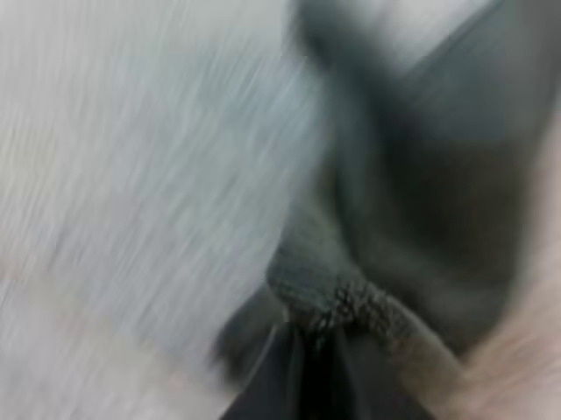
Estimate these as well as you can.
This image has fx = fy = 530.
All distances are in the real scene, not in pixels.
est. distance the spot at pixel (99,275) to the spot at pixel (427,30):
0.22 m
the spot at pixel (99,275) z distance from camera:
0.29 m
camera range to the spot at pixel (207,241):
0.29 m
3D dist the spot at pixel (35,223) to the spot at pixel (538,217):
0.27 m
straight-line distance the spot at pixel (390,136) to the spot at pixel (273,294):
0.10 m
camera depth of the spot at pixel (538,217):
0.28 m
